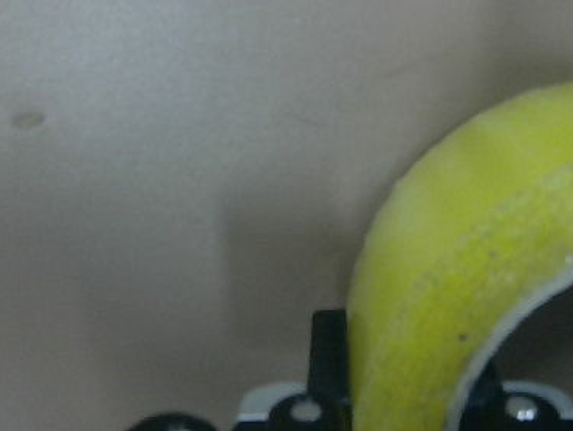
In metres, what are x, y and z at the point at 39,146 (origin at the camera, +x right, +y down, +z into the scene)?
(-0.055, -0.015, 0.165)

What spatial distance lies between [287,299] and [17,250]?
0.06 m

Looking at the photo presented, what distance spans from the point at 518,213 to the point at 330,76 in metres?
0.06

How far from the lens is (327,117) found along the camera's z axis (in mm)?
159

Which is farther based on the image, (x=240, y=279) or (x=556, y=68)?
(x=240, y=279)

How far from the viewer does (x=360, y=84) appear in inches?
6.14

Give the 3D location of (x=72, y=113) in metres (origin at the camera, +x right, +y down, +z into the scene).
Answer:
(-0.047, -0.022, 0.161)

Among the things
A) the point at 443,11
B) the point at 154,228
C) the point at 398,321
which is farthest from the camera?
the point at 154,228

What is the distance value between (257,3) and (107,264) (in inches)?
2.75

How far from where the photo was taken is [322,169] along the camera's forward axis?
163mm

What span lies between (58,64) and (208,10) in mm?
35

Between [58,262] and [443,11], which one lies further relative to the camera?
[58,262]

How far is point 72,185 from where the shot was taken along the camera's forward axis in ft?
0.55

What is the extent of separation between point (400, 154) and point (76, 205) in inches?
2.93

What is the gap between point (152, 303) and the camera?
0.18 meters

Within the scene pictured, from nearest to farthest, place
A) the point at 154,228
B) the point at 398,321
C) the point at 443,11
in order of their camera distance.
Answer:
the point at 398,321
the point at 443,11
the point at 154,228

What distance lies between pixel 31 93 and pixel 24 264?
0.04 meters

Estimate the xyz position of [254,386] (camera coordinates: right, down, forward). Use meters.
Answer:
(-0.008, 0.043, 0.184)

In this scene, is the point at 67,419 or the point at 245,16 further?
the point at 67,419

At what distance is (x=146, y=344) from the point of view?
0.18 meters

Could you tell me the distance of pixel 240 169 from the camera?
164 mm

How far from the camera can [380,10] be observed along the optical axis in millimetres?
150

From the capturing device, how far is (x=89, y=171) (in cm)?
16.7
